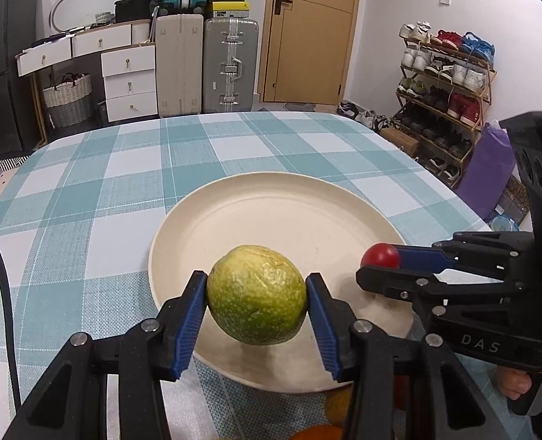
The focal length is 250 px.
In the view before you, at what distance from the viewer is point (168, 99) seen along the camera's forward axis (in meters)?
1.464

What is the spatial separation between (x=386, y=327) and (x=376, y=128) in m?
2.109

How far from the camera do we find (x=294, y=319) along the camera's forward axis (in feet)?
0.339

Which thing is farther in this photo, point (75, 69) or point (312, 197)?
point (75, 69)

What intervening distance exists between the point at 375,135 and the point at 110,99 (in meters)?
1.694

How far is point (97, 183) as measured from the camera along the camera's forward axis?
10.19 inches

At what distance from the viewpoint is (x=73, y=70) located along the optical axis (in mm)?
1133

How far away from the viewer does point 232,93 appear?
1556 millimetres

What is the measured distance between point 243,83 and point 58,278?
66.23 inches

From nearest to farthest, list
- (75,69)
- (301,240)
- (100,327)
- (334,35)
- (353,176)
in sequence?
(100,327), (301,240), (353,176), (75,69), (334,35)

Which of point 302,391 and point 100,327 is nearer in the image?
point 302,391

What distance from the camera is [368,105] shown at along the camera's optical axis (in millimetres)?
2235

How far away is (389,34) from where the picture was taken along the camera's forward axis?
1.669 m

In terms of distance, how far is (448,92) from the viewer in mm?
1314

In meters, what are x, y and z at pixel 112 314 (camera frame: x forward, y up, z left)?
(0.148, -0.071, 0.116)

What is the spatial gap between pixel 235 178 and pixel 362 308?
17.5 centimetres

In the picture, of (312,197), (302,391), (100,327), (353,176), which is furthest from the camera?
(353,176)

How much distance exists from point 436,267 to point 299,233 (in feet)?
0.425

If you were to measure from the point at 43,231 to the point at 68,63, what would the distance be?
189.6 centimetres

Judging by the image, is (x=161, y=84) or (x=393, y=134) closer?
(x=161, y=84)

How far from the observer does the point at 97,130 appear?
0.381 metres

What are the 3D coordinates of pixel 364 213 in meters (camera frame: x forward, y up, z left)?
(0.251, 0.006, -0.099)

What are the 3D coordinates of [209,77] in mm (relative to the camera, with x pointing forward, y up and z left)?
(1438, 955, 398)
